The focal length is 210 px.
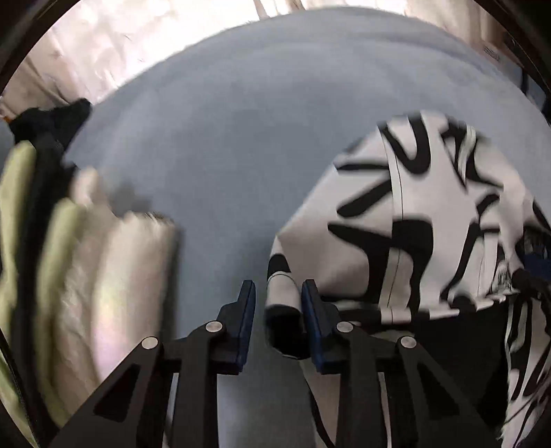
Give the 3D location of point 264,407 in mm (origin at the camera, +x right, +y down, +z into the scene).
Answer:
(-7, 117, 99)

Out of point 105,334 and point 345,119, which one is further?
point 345,119

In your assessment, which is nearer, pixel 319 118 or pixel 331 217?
pixel 331 217

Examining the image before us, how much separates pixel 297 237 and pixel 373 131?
120 millimetres

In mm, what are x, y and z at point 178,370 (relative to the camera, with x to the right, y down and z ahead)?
(-36, 54, 60)

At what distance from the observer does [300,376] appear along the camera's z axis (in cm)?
10.6

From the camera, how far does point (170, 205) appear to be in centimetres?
17.4

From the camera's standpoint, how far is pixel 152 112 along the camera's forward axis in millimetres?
274

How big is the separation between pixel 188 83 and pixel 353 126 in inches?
11.56

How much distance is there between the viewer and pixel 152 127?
9.75 inches

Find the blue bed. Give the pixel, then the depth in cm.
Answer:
(240,120), 20.3 cm

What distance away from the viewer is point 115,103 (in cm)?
39.5

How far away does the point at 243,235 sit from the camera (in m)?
0.149

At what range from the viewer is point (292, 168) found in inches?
6.39

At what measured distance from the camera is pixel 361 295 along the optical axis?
0.110 meters

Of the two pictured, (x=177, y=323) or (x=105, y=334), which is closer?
(x=105, y=334)

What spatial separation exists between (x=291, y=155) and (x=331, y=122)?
55 mm

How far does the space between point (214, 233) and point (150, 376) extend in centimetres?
11.6
